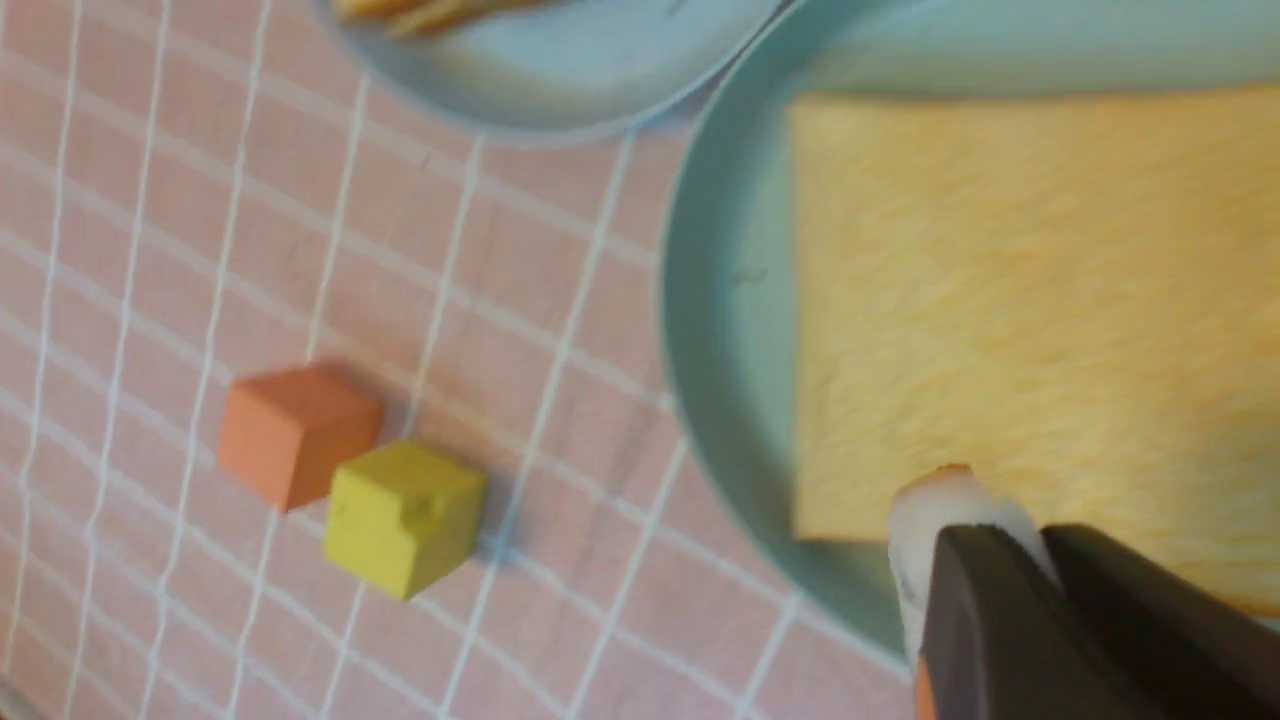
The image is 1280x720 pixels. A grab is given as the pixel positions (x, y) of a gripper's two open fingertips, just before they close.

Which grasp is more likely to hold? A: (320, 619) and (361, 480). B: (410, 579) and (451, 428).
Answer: B

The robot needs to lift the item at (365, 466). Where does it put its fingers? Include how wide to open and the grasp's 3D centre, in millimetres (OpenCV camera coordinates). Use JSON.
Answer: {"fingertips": [[427, 392], [432, 617]], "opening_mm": 82, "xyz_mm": [-79, 46, 314]}

